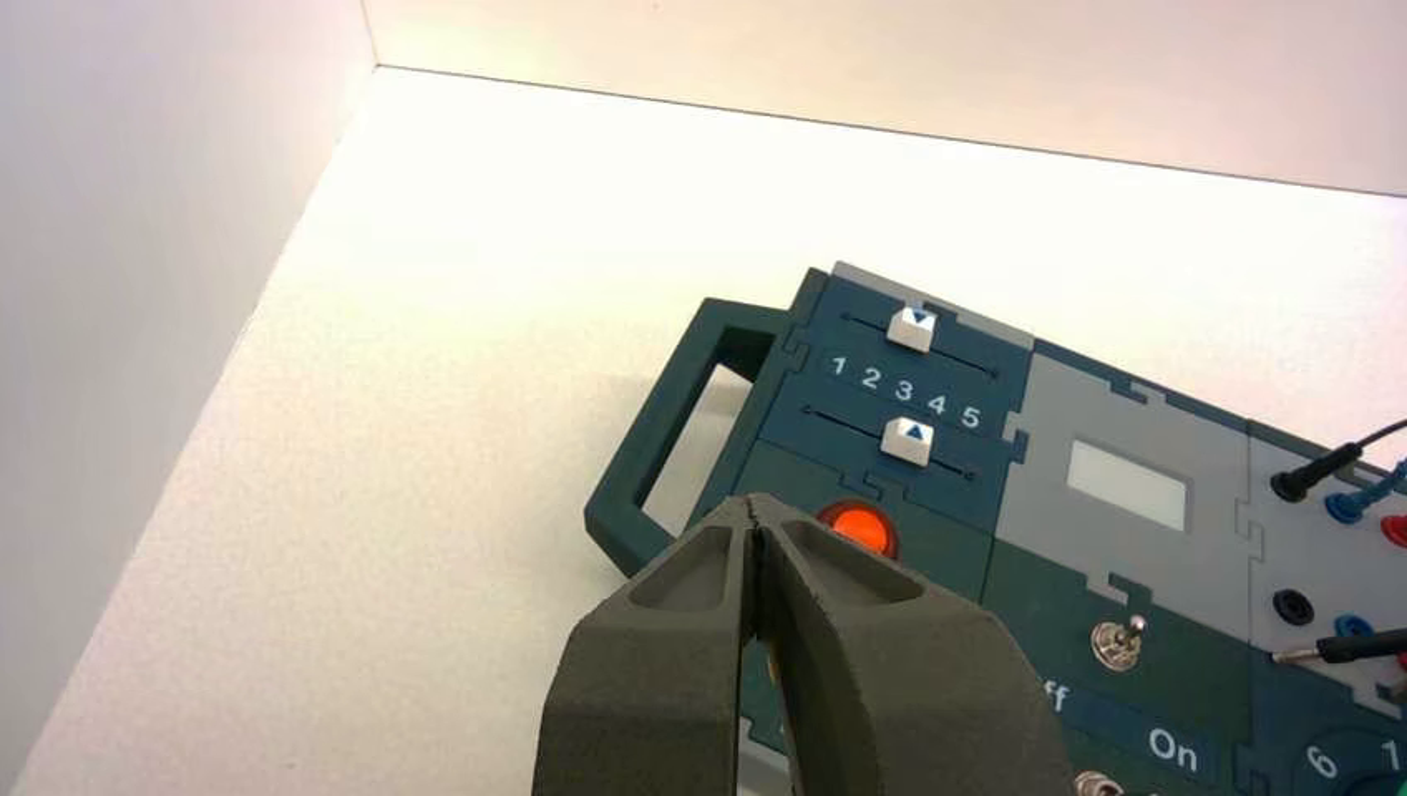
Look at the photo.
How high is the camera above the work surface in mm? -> 335 millimeters
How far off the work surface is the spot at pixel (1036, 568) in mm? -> 77 millimeters
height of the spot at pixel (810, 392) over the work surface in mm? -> 79 millimeters
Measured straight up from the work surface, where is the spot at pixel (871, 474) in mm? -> 79 millimeters
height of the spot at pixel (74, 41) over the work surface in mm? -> 153 millimeters
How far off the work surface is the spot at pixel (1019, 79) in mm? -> 53 millimeters
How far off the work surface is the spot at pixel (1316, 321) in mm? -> 0 millimeters
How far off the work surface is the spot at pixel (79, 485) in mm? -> 41 millimeters
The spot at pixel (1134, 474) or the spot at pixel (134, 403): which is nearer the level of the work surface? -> the spot at pixel (134, 403)
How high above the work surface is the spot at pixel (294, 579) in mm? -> 0 millimeters
